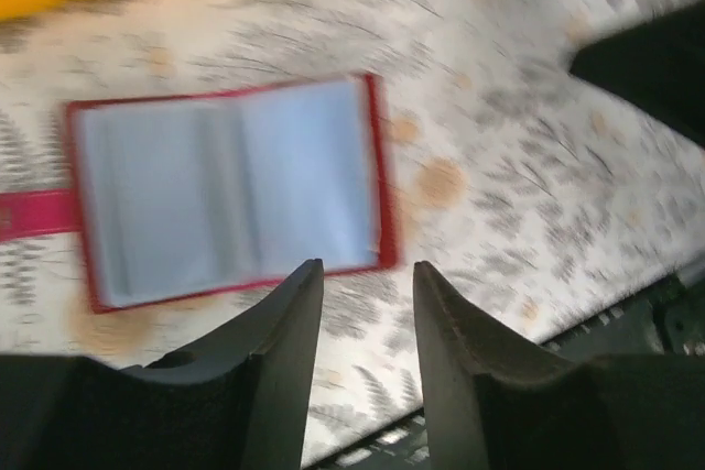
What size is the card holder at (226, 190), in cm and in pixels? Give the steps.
True size ≈ 15.5 cm
Edge pixels: (77, 208), (382, 171)
Apparent size = sqrt((382 - 77)^2 + (208 - 171)^2) = 307 px
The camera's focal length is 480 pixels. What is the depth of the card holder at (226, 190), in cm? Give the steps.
Depth = focal length * true size / apparent size = 480 * 15.5 / 307 = 24.2 cm
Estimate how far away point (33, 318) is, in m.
0.22
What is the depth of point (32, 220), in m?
0.22
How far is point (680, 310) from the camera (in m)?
0.32
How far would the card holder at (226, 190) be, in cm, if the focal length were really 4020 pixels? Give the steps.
Depth = focal length * true size / apparent size = 4020 * 15.5 / 307 = 203.0 cm
